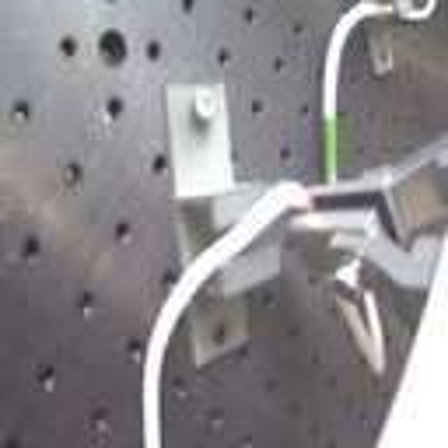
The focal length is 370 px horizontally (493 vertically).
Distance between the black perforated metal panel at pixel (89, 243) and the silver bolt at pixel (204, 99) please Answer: 2.5 inches
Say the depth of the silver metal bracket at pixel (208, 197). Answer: 4.9 inches
